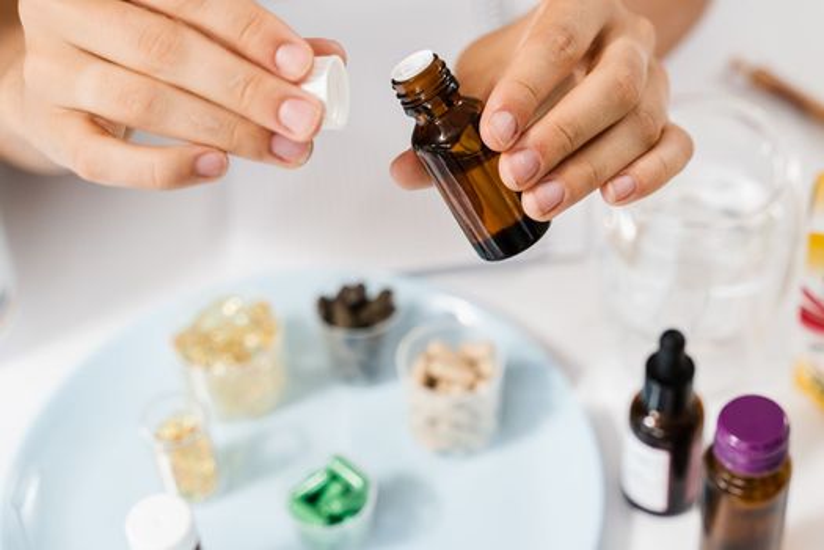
Prompt: The blurred dropper bottle at column 664, row 434 — depth?
Response: 62.9 centimeters

Prompt: camera to the black dropper cap at column 669, row 376 distance pls
Response: 61.8 centimeters

Prompt: Find which of the surface at column 160, row 168 and the glass jar with yellow capsule at column 234, row 359 lies farther from the camera.
Response: the glass jar with yellow capsule at column 234, row 359

Prompt: For the surface at column 476, row 165 and the surface at column 611, row 465, which is farther from the camera?
Response: the surface at column 611, row 465

Prompt: Estimate depth: the drinking glass.
Response: 70.7 centimeters

